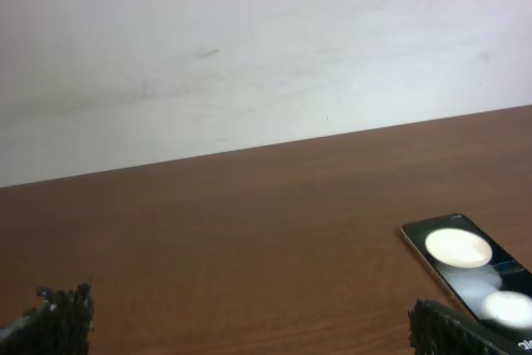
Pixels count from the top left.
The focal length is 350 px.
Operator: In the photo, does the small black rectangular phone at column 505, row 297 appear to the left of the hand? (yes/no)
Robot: no
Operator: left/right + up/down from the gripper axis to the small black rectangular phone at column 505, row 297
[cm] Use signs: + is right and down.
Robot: 20.2, 12.7
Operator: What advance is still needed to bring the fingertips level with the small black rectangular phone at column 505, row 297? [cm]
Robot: 14.3
